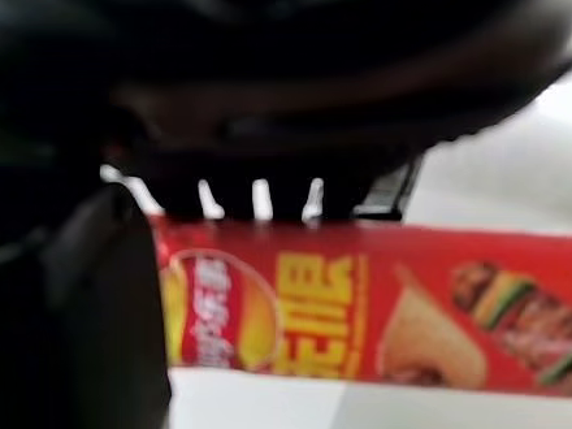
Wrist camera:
Could you check if the spot at pixel (450, 243) is closer to the camera than 20 centimetres?
yep
Could you check if the spot at pixel (494, 321) is closer to the camera than 6.8 centimetres?
nope
Could you check if the spot at pixel (495, 313) is closer to the camera than 5 centimetres?
nope
Could you check if the spot at pixel (456, 276) is closer to the camera than 7 centimetres?
nope
